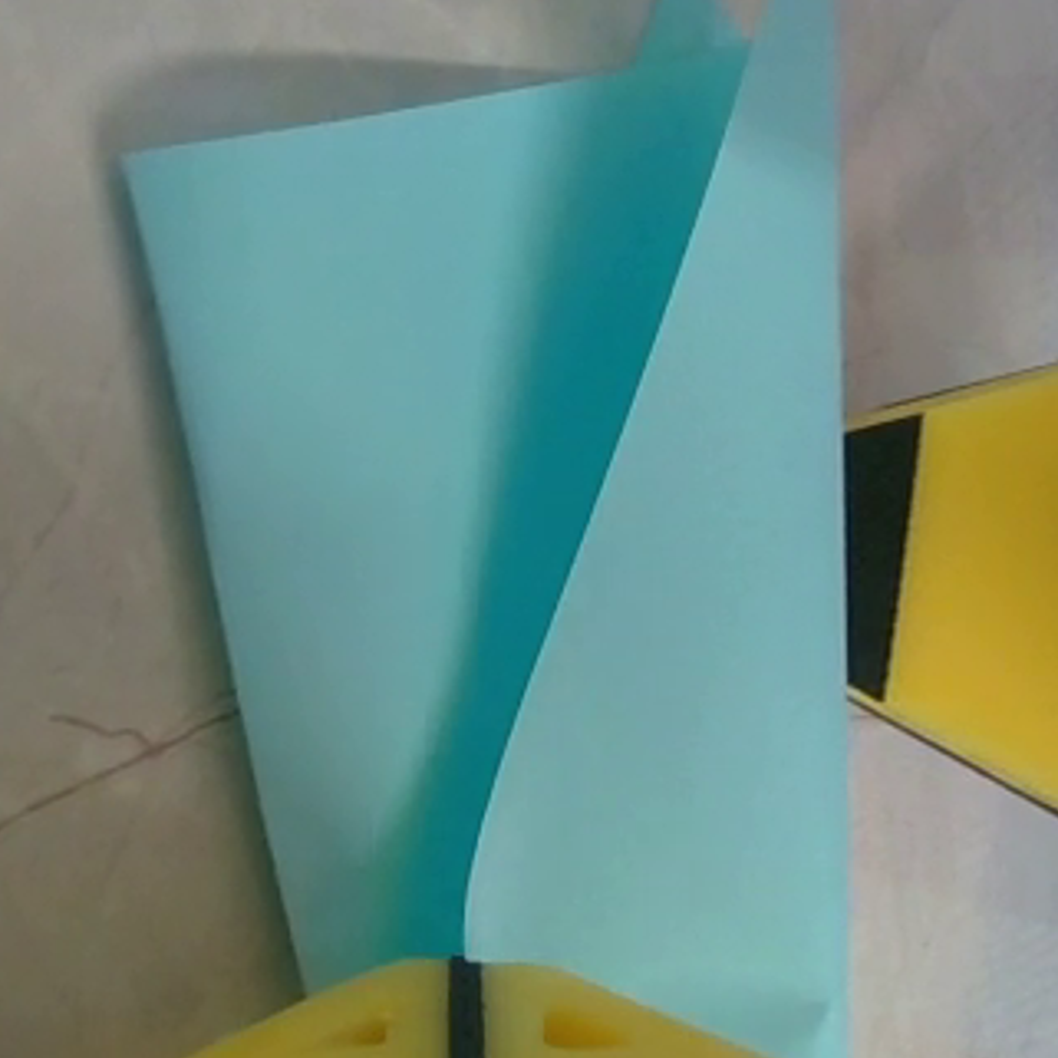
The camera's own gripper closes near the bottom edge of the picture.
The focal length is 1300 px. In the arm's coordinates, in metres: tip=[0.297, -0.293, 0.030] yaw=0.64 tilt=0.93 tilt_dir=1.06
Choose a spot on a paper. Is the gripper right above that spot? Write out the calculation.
Paper: at (502, 347)
Spot straight below the gripper: (355, 992)
Gap right in the image ≈ 0.010 m
Gap up in the image ≈ 0.049 m
Image right, in the arm's axes = (cos(yaw), sin(yaw)) = (cos(0.64), sin(0.64)) = (0.802, 0.597)
Image up, in the arm's axes = (-sin(yaw), cos(yaw)) = (-0.597, 0.802)
Move = gap right × image right + gap up × image up = 0.010 × (0.802, 0.597) + 0.049 × (-0.597, 0.802) = (-0.021, 0.045) m
New position = tip + move = (0.297, -0.293) + (-0.021, 0.045) = (0.276, -0.248) m
Distance to move = √((-0.021)² + 0.045²) = 0.050 m
Lined up (within 0.02 m)? 0.050 ≥ 0.02, so no
